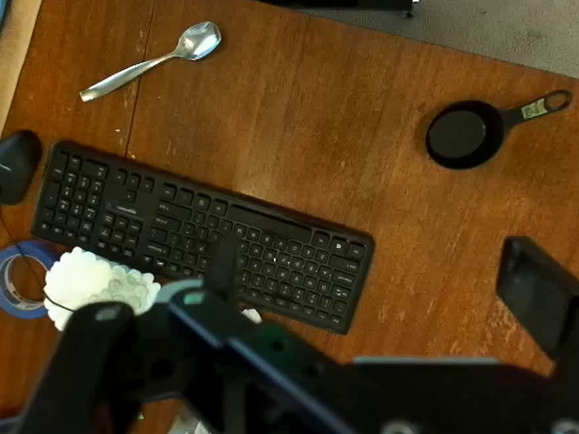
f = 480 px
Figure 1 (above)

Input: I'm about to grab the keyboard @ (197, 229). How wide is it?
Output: 12.8 centimeters
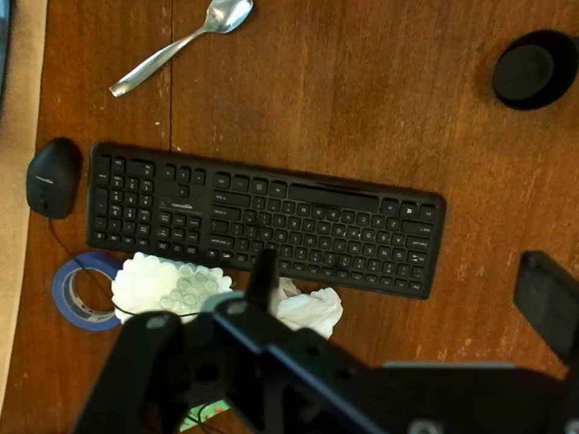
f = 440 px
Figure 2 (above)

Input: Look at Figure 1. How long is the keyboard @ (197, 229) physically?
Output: 45.3 centimeters
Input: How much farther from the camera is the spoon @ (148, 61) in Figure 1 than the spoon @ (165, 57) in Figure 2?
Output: 9.5 centimeters
